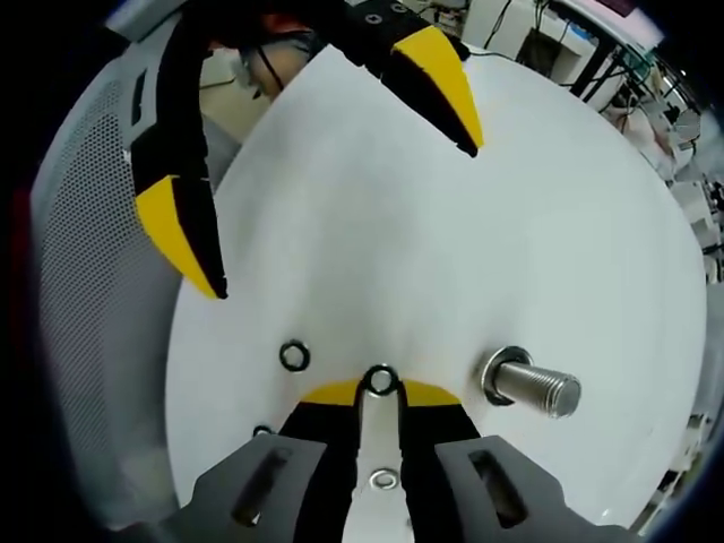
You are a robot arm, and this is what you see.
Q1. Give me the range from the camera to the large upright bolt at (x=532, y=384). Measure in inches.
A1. Roughly 3.0 inches.

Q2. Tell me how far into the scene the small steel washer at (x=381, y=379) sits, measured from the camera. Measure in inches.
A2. Close to 4.9 inches.

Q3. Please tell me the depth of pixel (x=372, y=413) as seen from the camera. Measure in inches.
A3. Pixel (x=372, y=413) sits about 4.8 inches away.

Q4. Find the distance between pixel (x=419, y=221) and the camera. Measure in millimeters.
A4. The camera is 143 millimeters from pixel (x=419, y=221).

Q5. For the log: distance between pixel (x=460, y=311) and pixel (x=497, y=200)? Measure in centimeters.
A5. I get 8.2 centimeters.

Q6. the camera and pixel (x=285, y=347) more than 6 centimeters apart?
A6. Yes

